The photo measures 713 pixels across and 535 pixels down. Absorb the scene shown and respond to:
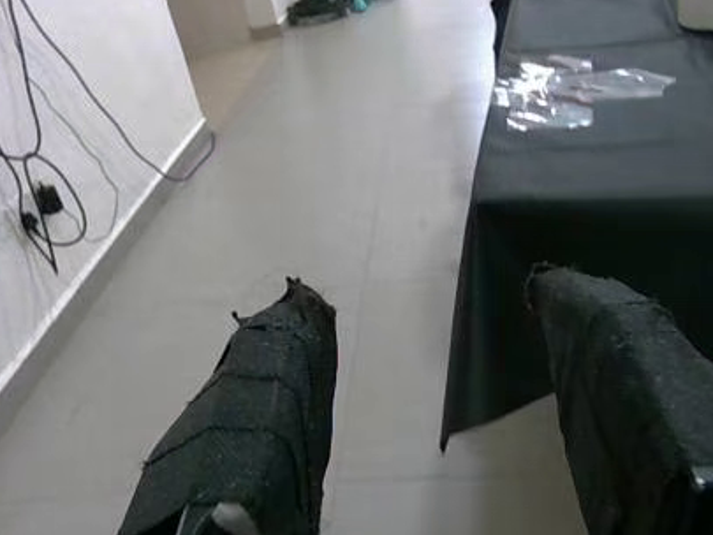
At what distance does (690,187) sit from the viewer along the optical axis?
0.330 m

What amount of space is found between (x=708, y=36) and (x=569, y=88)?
0.139 meters

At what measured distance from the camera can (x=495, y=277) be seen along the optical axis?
34.0 centimetres

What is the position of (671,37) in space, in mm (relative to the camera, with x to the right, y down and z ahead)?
(237, -173, 512)

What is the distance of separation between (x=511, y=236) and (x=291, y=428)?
0.927 feet

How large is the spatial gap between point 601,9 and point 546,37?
8.5cm

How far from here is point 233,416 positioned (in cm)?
7.2

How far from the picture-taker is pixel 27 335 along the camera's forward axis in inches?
58.84

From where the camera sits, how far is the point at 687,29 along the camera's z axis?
528 millimetres

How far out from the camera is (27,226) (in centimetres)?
151.5

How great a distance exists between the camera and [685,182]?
13.21 inches

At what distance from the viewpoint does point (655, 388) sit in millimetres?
67

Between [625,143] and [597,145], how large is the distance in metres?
0.015

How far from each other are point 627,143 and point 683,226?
79 millimetres

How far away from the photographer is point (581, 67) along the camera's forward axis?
487 mm

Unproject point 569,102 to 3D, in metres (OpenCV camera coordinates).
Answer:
(0.135, -0.105, 0.439)

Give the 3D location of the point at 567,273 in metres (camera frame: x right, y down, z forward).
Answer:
(0.030, 0.001, 0.101)
